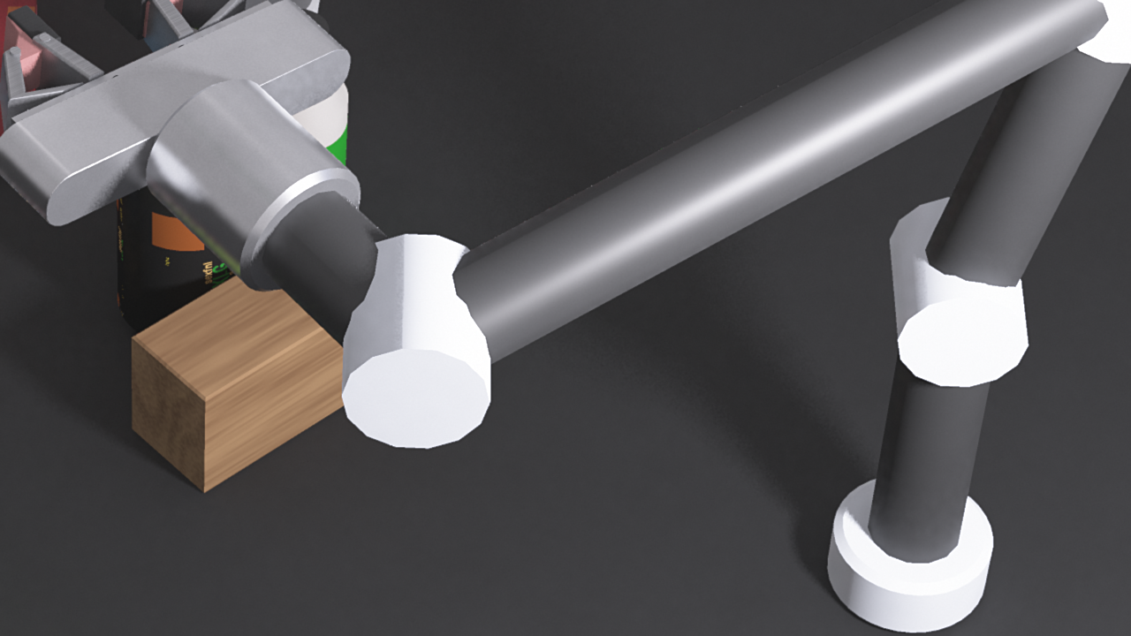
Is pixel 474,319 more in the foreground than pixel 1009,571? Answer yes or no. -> Yes.
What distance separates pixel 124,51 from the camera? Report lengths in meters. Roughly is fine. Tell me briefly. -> Roughly 2.4 m from the viewpoint.
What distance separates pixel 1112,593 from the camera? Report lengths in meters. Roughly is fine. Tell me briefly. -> Its depth is about 2.1 m.
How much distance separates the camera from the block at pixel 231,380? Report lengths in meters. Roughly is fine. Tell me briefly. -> Looks like 2.1 m.
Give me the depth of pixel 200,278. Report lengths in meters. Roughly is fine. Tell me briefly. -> Maybe 2.2 m.
